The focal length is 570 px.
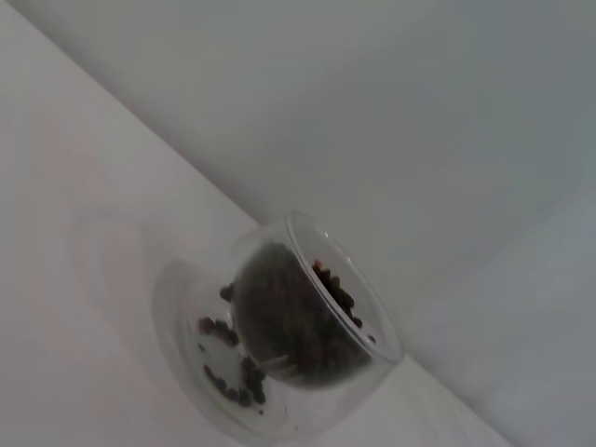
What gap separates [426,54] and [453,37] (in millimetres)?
22

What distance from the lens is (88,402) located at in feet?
0.702

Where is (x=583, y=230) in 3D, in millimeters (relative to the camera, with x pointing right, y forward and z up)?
(292, 574, -5)

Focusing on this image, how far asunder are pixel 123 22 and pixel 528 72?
0.295 meters

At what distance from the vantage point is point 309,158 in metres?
0.463

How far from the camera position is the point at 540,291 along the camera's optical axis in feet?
2.046

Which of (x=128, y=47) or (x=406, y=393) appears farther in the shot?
(x=406, y=393)

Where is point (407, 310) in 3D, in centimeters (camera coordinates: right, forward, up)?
(12.4, 61.1, -9.1)

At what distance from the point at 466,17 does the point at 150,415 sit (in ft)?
1.076

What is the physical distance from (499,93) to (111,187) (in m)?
0.300

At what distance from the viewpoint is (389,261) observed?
0.556 m

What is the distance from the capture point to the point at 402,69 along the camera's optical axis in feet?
1.373

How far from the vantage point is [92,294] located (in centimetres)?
25.4

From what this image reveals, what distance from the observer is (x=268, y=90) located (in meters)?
0.417

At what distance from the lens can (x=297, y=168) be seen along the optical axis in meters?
0.468

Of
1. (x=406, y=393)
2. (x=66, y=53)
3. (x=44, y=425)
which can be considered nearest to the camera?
(x=44, y=425)

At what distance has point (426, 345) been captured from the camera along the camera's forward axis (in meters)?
0.653

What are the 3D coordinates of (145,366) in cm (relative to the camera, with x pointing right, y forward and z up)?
(-6.5, 25.3, -6.2)

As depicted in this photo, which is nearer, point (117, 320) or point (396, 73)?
point (117, 320)

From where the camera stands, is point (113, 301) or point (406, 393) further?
point (406, 393)

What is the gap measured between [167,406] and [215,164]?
24.4 centimetres

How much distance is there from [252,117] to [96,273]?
204 mm

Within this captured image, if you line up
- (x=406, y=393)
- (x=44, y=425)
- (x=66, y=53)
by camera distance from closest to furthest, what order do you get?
1. (x=44, y=425)
2. (x=66, y=53)
3. (x=406, y=393)
